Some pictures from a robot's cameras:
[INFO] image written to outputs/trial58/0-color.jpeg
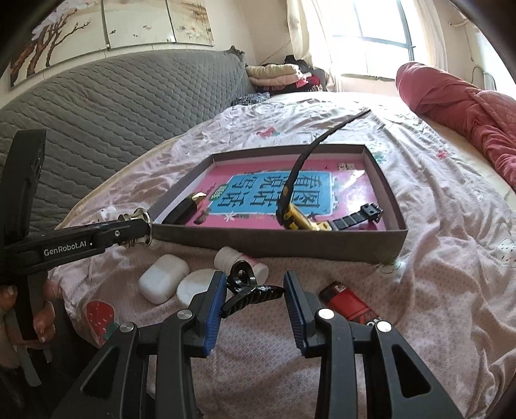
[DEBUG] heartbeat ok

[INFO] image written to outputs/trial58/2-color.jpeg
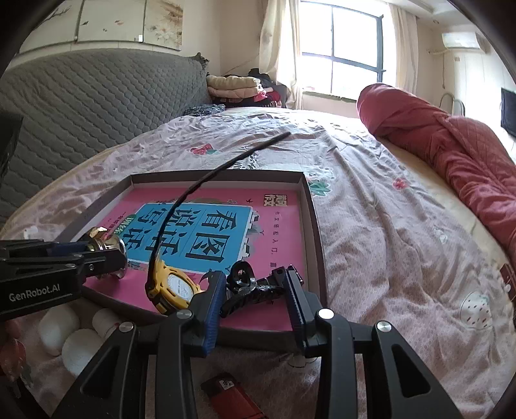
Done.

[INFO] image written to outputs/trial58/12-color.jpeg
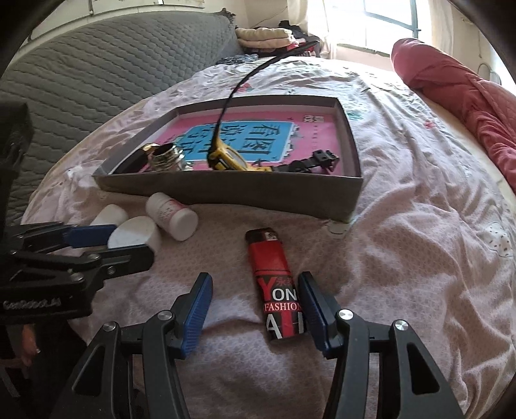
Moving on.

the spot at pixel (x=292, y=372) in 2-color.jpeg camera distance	10 cm
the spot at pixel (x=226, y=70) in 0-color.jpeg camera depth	120 cm
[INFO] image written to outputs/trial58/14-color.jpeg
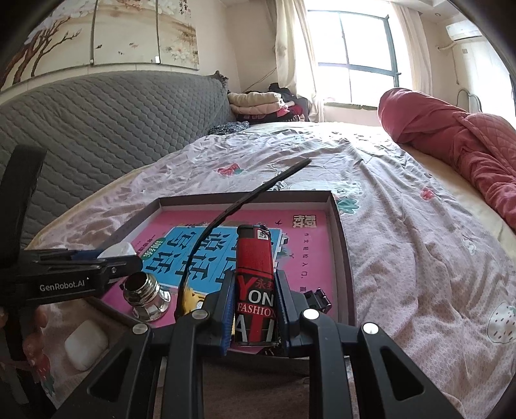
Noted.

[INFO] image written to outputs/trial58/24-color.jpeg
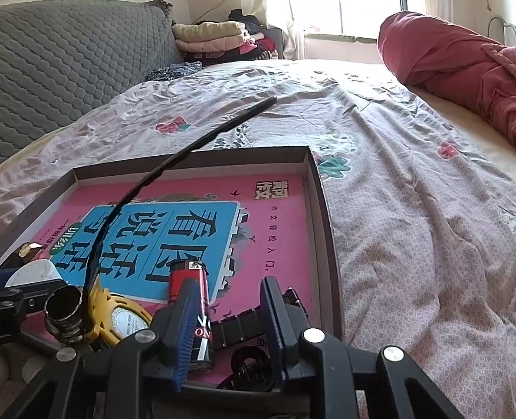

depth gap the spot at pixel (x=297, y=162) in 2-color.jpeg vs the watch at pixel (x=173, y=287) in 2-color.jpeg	30 cm
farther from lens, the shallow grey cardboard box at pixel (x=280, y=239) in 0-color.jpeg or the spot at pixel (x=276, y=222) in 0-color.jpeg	The spot at pixel (x=276, y=222) in 0-color.jpeg
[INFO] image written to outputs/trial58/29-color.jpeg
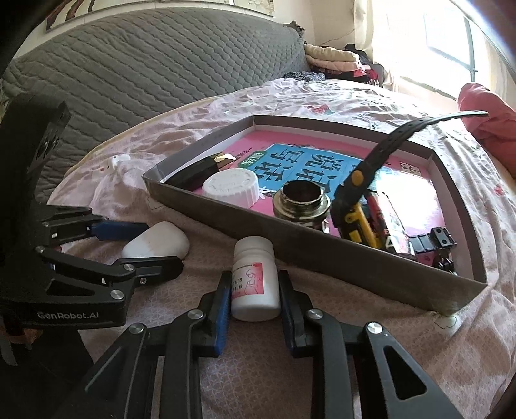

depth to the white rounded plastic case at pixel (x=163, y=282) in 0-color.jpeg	18 cm
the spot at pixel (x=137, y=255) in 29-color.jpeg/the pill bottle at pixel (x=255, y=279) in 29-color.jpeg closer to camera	The pill bottle at pixel (x=255, y=279) in 29-color.jpeg
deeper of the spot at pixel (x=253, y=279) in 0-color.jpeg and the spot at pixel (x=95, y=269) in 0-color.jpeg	The spot at pixel (x=95, y=269) in 0-color.jpeg
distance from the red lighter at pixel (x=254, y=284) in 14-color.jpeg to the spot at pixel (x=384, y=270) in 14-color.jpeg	14 cm
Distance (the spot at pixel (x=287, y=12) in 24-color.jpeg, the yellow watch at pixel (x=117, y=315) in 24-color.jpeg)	277 cm
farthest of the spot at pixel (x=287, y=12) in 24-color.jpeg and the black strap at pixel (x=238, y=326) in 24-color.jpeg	The spot at pixel (x=287, y=12) in 24-color.jpeg
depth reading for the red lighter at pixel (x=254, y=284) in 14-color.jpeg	11 cm
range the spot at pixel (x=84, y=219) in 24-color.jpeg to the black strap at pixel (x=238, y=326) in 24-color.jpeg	22 cm
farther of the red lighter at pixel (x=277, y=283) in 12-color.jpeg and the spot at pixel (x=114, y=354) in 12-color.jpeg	The red lighter at pixel (x=277, y=283) in 12-color.jpeg
